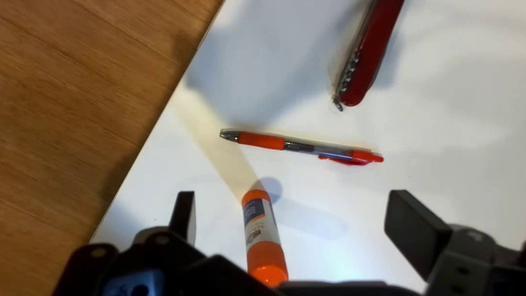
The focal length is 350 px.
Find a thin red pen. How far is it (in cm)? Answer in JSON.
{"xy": [301, 148], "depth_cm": 30.4}
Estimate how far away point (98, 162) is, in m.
1.156
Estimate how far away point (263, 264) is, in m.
0.229
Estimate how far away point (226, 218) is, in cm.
34.5
